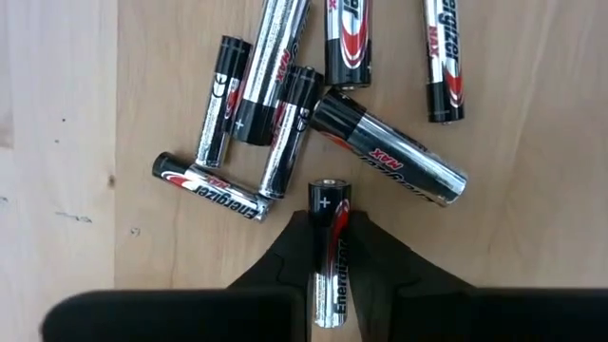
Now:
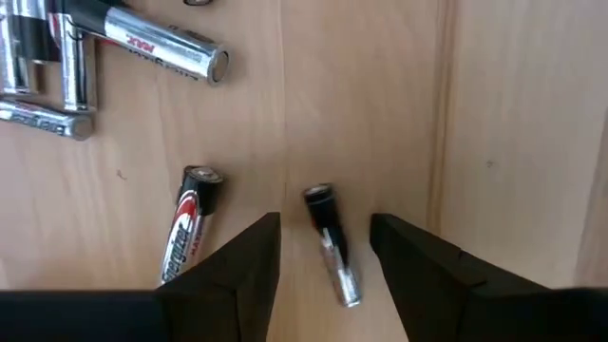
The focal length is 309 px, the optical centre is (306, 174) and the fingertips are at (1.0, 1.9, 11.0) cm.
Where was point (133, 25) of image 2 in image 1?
[385, 141]
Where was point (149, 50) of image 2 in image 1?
[393, 166]
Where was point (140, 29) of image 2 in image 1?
[391, 147]
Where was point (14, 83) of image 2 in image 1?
[207, 155]
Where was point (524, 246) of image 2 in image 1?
out of view
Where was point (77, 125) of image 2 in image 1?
[267, 212]
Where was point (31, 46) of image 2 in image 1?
[251, 129]
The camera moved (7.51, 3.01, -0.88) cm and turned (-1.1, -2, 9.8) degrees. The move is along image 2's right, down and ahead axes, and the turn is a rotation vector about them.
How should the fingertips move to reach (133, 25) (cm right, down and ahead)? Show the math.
Match in image 1: (385, 141)
Lens distortion: small
With the camera's turn undone = (385, 141) rotated by (1.1, 2, -9.8) degrees = (389, 121)
Parallax in x = 389 - 133 = 256 px
Pixels from centre = 389 - 306 = 83 px
Depth = (focal length * move right - pixels from centre * move ahead) / parallax = (309 * 7.51 - 83 * (-0.88)) / 256 = (2320.59 - (-73.04)) / 256 = 2393.63 / 256 = 9.4 cm
Right of the camera = (x - centre x) * depth / focal length = (133 - 306) * 9.4 / 309 = -5.3 cm
Down from the camera = (y - centre y) * depth / focal length = (25 - 174) * 9.4 / 309 = -4.5 cm
Offset = (right, down, depth) - fingertips = (-5.3, -4.5, 9.4) - (1.0, 1.9, 11.0) = (-6.3, -6.4, -1.6) cm
Is that point where the fingertips would close? no
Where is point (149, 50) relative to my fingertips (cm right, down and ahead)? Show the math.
Match in image 1: (393, 166)
Lens distortion: small
With the camera's turn undone = (393, 166) rotated by (1.1, 2, -9.8) degrees = (402, 144)
Parallax in x = 402 - 149 = 253 px
Pixels from centre = 402 - 306 = 96 px
Depth = (focal length * move right - pixels from centre * move ahead) / parallax = (309 * 7.51 - 96 * (-0.88)) / 253 = (2320.59 - (-84.48)) / 253 = 2405.07 / 253 = 9.5 cm
Right of the camera = (x - centre x) * depth / focal length = (149 - 306) * 9.5 / 309 = -4.8 cm
Down from the camera = (y - centre y) * depth / focal length = (50 - 174) * 9.5 / 309 = -3.8 cm
Offset = (right, down, depth) - fingertips = (-4.8, -3.8, 9.5) - (1.0, 1.9, 11.0) = (-5.8, -5.7, -1.5) cm
Is that point where the fingertips would close? no
